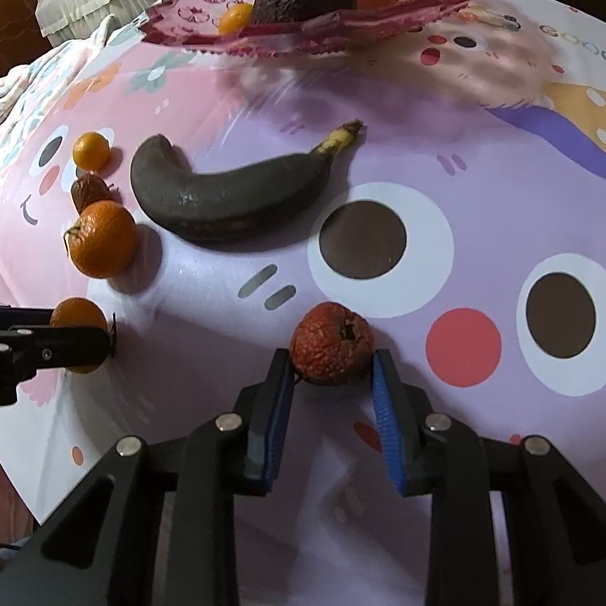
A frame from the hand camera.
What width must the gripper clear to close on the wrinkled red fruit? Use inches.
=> 1.2
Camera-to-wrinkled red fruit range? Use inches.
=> 4.5
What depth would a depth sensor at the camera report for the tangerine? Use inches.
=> 5.7
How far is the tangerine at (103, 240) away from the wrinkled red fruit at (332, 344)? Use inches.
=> 5.1
